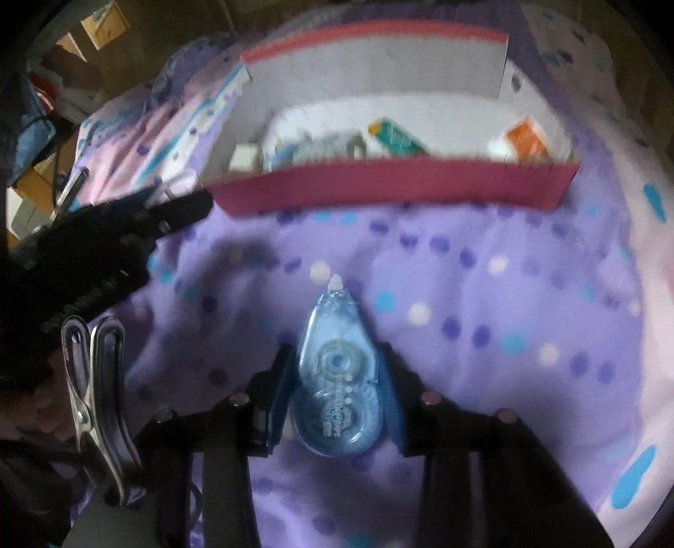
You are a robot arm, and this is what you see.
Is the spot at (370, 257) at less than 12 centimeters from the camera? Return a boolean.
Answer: false
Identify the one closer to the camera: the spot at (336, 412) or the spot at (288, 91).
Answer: the spot at (336, 412)
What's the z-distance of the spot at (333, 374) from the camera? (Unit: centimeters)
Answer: 10.3 centimeters
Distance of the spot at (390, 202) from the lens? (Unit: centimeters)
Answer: 16.6 centimeters
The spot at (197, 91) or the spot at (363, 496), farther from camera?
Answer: the spot at (197, 91)
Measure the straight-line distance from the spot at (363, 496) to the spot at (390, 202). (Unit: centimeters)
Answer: 17.5 centimeters
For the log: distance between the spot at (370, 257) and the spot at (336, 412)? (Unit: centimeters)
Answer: 8.8 centimeters
